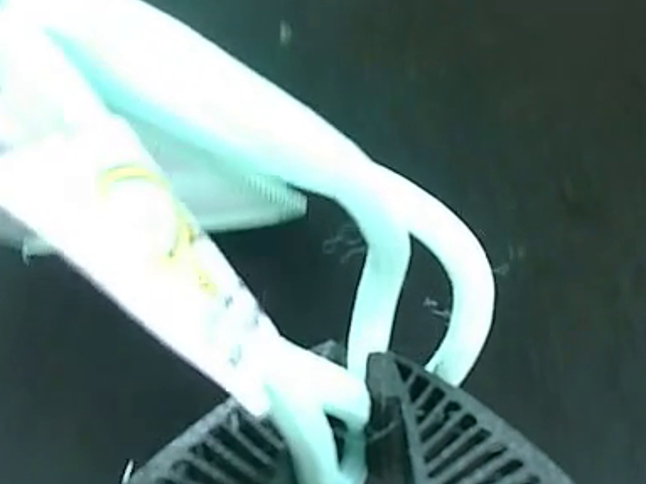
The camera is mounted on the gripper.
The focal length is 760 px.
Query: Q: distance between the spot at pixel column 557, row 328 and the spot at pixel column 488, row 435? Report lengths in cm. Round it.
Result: Approx. 15 cm.
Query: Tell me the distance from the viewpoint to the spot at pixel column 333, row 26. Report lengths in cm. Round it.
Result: Approx. 33 cm.
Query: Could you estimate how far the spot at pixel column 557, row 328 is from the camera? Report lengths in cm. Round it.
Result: Approx. 25 cm.
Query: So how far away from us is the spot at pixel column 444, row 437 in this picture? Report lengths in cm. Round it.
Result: Approx. 11 cm.
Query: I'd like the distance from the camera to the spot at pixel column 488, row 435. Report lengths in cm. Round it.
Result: Approx. 11 cm.
